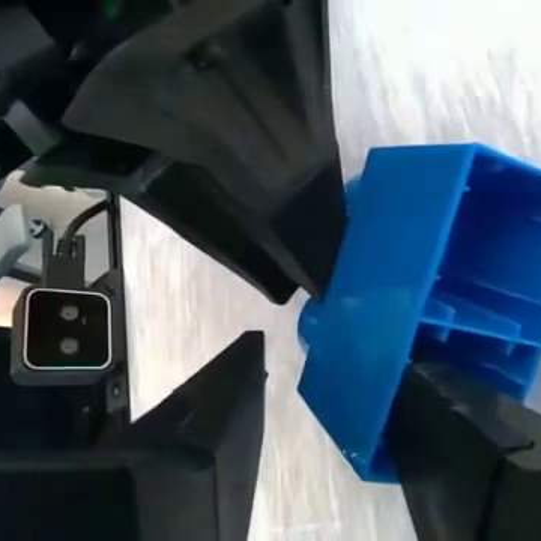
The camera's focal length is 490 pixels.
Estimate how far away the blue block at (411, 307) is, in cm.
10.2
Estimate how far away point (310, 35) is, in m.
0.102
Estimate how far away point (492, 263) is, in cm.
10.5
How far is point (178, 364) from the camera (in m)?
0.232
